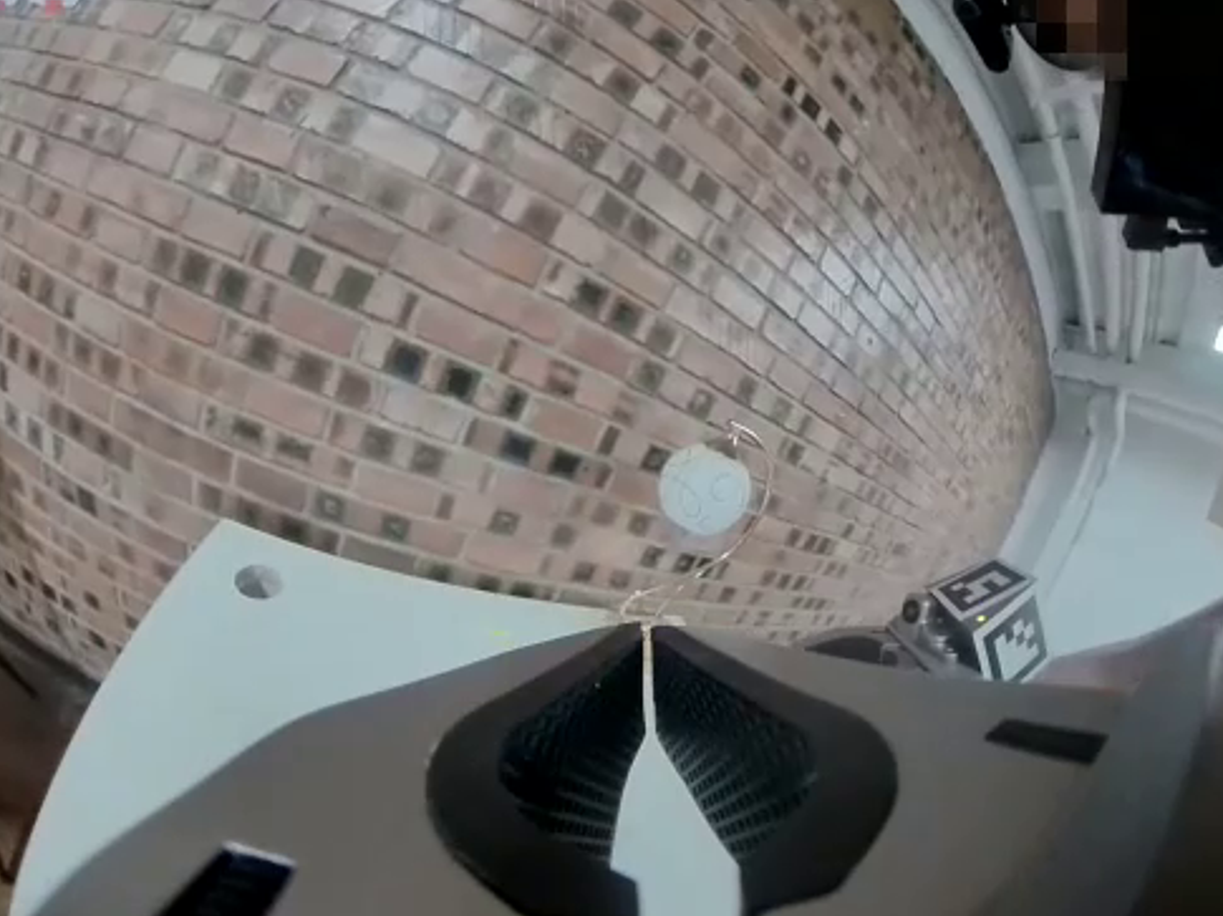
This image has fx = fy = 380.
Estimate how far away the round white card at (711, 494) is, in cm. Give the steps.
Actual span: about 13.8 cm
Endpoints: (661, 472), (746, 511)
Span in pixels = sqrt((746 - 661)^2 + (511 - 472)^2) = 94 px
Depth = focal length * actual span / span in pixels = 380 * 13.8 / 94 = 55.8 cm
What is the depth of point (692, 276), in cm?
57.0
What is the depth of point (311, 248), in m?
0.355
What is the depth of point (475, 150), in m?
0.400
